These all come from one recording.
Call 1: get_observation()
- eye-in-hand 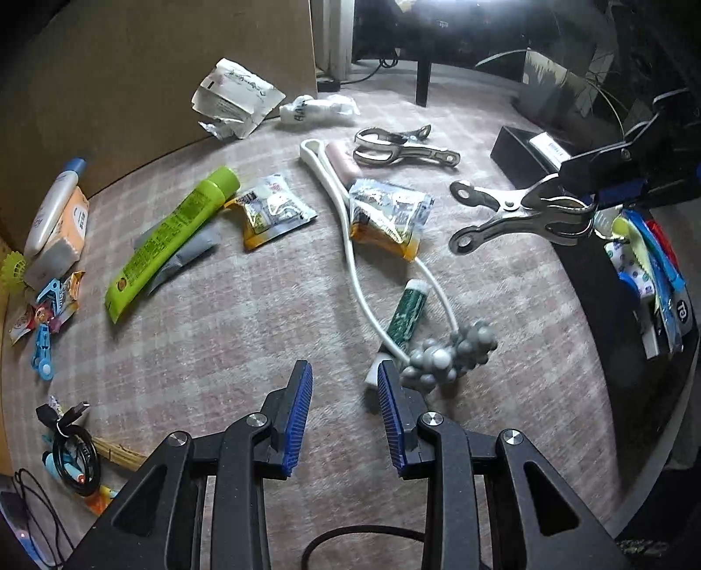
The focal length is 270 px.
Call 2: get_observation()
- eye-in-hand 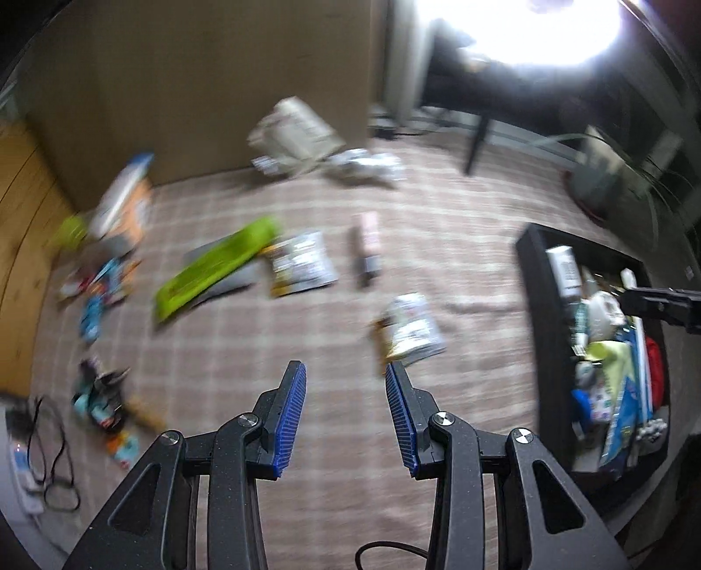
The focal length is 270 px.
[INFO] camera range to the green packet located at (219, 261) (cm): 25
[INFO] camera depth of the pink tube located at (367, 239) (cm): 26
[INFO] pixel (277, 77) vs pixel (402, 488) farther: pixel (277, 77)
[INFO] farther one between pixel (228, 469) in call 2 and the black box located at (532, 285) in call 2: black box located at (532, 285) in call 2
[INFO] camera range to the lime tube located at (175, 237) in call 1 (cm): 17
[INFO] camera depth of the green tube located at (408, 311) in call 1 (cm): 16
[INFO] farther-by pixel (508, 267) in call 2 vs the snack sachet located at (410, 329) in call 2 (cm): 4
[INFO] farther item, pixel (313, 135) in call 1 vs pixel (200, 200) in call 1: pixel (313, 135) in call 1
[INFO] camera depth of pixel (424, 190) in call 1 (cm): 22
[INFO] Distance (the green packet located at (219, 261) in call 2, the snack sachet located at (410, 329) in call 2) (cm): 20
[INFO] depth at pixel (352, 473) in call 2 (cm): 19
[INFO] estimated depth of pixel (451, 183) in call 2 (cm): 33
